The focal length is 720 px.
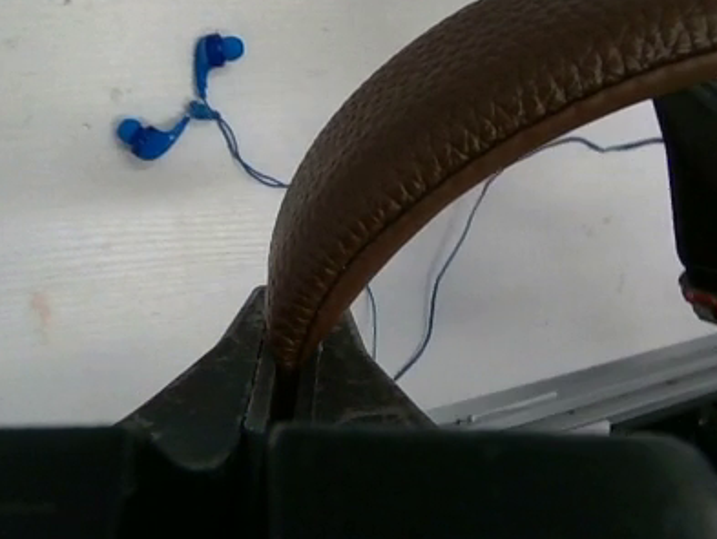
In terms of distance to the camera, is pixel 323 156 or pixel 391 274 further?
pixel 391 274

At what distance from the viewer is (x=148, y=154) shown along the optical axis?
0.328 meters

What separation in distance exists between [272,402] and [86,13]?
0.893ft

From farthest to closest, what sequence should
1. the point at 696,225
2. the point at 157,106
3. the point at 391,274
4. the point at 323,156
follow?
the point at 391,274
the point at 157,106
the point at 696,225
the point at 323,156

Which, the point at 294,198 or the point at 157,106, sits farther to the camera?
the point at 157,106

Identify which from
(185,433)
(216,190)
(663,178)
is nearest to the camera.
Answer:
(185,433)

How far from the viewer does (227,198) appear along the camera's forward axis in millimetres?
362

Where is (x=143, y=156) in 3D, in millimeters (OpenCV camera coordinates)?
(-100, -53, 326)

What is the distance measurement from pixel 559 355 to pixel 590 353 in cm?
3.0

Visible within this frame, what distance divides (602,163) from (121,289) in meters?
0.318

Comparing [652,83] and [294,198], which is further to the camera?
[294,198]

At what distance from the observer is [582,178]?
47.3 centimetres

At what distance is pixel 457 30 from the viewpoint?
9.3 centimetres

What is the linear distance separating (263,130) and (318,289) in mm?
280

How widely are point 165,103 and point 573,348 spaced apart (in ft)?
1.072

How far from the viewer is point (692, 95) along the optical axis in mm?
250

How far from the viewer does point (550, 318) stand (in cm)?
49.1

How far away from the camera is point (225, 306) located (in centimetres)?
37.7

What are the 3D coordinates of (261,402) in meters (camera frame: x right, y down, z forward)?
(-0.012, 0.017, 0.091)

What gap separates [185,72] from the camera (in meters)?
0.336

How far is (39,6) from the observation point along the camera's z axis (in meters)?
0.299

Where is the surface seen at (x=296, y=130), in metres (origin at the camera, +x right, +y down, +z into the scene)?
(-0.033, -0.073, 0.370)

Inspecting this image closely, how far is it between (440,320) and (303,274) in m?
0.359
